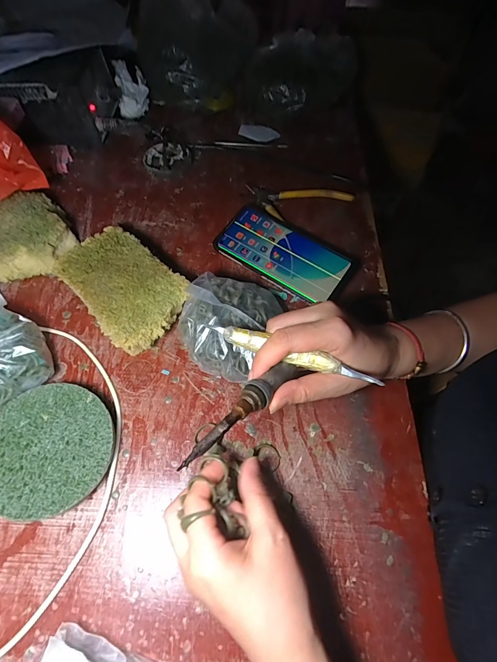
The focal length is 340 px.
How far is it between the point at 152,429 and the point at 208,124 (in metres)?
0.498

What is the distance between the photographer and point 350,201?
48.1 cm

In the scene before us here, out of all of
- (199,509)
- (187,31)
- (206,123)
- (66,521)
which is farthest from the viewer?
(206,123)

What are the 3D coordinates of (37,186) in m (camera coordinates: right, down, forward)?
(-0.252, -0.173, 0.408)

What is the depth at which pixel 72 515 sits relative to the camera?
28.8 centimetres

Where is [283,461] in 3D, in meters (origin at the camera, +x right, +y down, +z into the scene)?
(0.033, 0.120, 0.314)

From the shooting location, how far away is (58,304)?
15.24 inches

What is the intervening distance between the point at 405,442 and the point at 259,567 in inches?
7.27

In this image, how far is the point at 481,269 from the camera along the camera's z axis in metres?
1.368

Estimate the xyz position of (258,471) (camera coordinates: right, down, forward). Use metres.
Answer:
(0.008, 0.111, 0.270)

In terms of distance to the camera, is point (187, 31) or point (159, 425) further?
point (187, 31)

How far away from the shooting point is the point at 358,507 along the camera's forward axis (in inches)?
11.75

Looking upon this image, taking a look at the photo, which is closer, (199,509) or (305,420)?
(199,509)

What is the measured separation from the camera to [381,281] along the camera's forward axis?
16.50 inches

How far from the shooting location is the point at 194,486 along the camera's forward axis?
25.7 cm

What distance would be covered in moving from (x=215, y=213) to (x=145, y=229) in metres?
0.096

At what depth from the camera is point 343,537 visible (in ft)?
0.942

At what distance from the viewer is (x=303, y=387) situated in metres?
0.269

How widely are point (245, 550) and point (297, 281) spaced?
27.5 centimetres

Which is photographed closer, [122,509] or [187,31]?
[122,509]

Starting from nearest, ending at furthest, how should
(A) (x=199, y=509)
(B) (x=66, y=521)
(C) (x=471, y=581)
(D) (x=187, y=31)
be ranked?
(C) (x=471, y=581)
(A) (x=199, y=509)
(B) (x=66, y=521)
(D) (x=187, y=31)

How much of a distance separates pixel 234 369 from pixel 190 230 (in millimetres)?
220

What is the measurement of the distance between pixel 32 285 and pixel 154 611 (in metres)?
0.349
